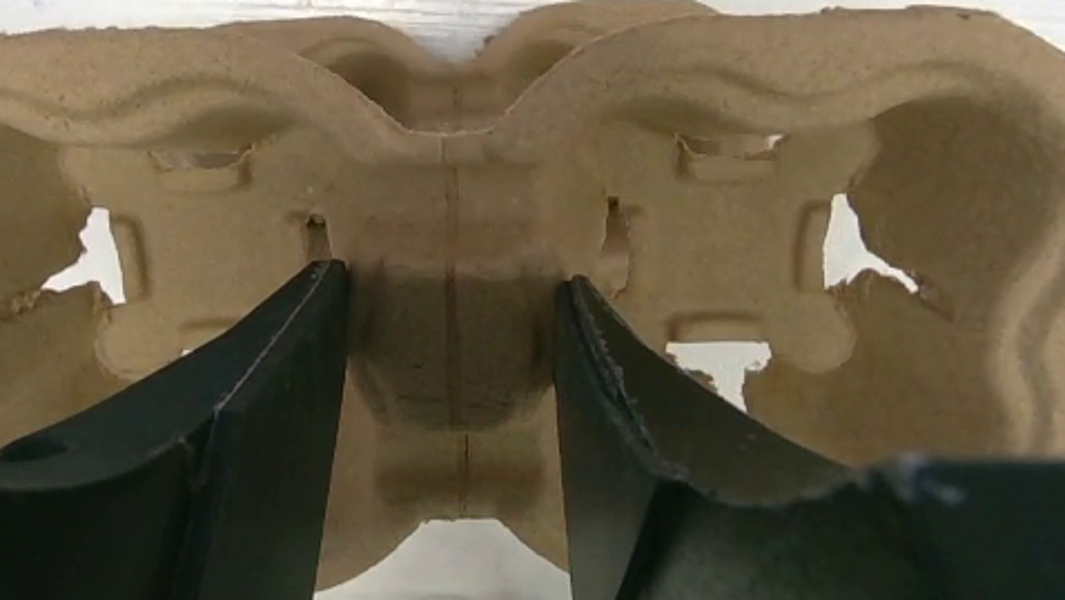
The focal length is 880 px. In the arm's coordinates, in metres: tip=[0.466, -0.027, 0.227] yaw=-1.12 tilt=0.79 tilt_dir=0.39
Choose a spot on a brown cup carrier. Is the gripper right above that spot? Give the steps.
Brown cup carrier: pixel (714, 235)
Spot straight below the gripper: (449, 289)
Gap right in the image ≈ 0.054 m
Gap up in the image ≈ 0.005 m
Image right, in the arm's axes = (cos(yaw), sin(yaw)) = (cos(-1.12), sin(-1.12)) = (0.436, -0.900)
Image up, in the arm's axes = (-sin(yaw), cos(yaw)) = (0.900, 0.436)
Move = gap right · image right + gap up · image up = 0.054 · (0.436, -0.900) + 0.005 · (0.900, 0.436) = (0.028, -0.046) m
New position = tip + move = (0.466, -0.027) + (0.028, -0.046) = (0.494, -0.073) m
Distance to move = √(0.028² + (-0.046)²) = 0.054 m
Lined up (within 0.02 m)? 0.054 ≥ 0.02, so no
